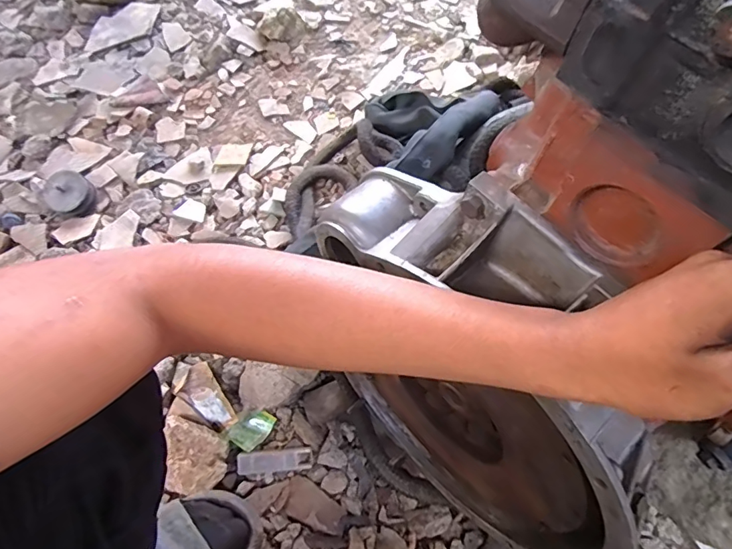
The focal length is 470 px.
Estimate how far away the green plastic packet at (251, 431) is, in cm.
68.3
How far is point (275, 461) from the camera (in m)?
0.656
